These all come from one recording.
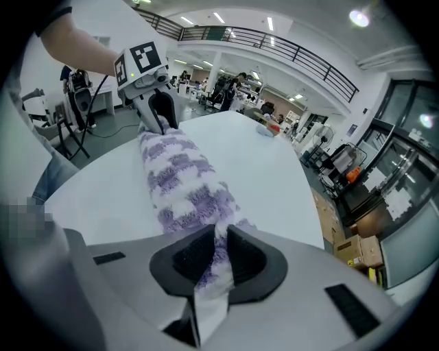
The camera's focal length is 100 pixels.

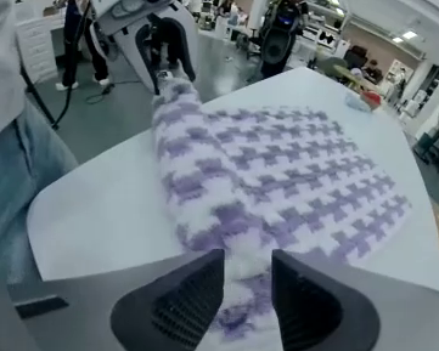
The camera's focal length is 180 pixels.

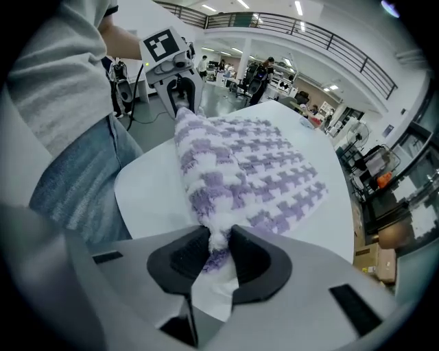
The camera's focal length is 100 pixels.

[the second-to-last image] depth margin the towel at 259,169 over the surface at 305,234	5.7 centimetres
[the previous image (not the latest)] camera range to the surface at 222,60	321.9 centimetres
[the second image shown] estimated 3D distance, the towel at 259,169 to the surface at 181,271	20.1 centimetres
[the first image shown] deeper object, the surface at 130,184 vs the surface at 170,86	the surface at 170,86
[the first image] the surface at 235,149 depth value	33.1 centimetres
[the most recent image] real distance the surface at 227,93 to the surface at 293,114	392.3 centimetres
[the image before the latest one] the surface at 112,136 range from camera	146.9 centimetres
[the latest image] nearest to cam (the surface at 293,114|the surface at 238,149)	the surface at 238,149
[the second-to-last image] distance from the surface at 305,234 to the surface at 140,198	20.0 centimetres
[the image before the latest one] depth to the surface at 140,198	21.0 centimetres
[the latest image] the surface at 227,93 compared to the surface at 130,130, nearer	the surface at 130,130
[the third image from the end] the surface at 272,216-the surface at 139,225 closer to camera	the surface at 139,225
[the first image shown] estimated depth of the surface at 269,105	311.4 centimetres
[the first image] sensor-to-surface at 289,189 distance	28.7 centimetres
